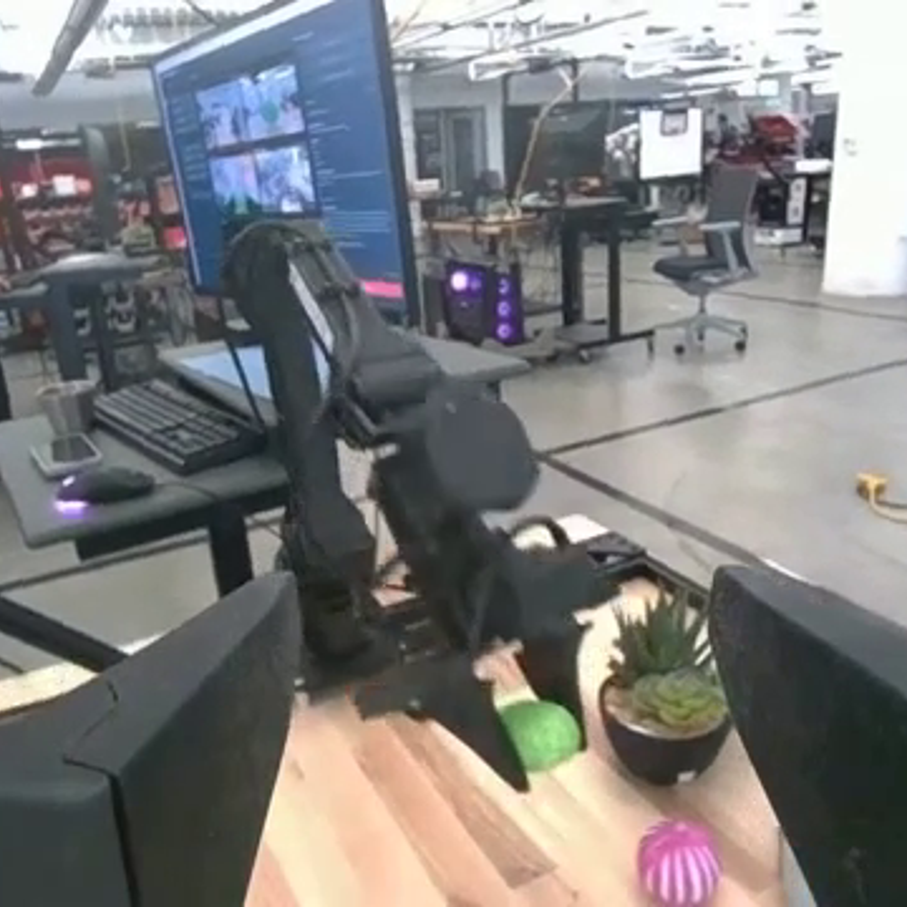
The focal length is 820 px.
Question: What is the depth gap between the gripper fingertips and the green fruit at pixel (540, 726), along the approach direction only (mm)?
Answer: approx. 307 millimeters

Question: Is the green fruit at pixel (540, 726) sitting left or right of the fingertips?
Answer: right

